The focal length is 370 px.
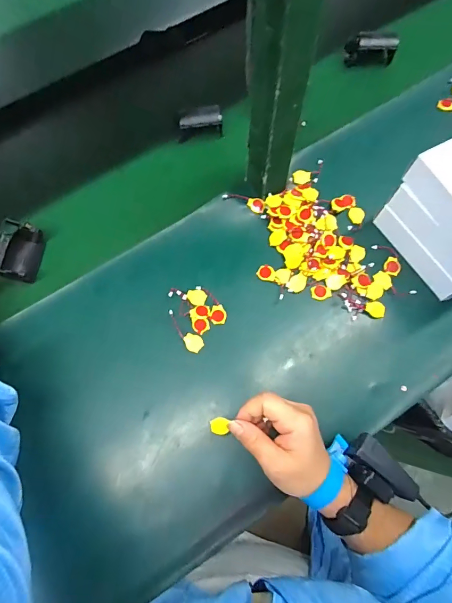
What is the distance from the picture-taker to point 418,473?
1.039 metres

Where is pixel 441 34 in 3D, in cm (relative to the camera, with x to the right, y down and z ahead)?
(35.8, -44.3, 63.6)

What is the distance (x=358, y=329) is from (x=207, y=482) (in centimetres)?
25.4

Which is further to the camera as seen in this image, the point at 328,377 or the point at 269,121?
the point at 328,377

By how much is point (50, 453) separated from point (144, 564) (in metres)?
0.156

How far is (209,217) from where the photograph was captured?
49.3 cm

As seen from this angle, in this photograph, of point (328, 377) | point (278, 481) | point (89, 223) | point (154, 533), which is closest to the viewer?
point (278, 481)

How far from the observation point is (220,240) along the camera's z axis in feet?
1.599

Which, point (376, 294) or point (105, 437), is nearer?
point (105, 437)

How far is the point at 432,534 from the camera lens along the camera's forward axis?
1.121 feet

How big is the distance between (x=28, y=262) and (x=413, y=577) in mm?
552

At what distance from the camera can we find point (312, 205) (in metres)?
0.490

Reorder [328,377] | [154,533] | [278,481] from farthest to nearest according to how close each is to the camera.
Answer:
[328,377] > [154,533] > [278,481]

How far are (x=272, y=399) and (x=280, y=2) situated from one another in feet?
1.082

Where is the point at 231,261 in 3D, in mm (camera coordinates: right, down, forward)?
(8, -52, 483)

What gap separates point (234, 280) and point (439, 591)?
365 mm

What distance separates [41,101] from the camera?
0.609m

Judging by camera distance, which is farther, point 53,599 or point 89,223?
point 89,223

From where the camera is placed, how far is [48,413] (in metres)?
0.417

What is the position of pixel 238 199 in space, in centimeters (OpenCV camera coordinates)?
(1.6, -13.7, 50.4)

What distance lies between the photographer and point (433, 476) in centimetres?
102.6

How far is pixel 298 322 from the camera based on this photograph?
45.7cm

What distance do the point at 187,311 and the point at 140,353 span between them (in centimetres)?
7.7
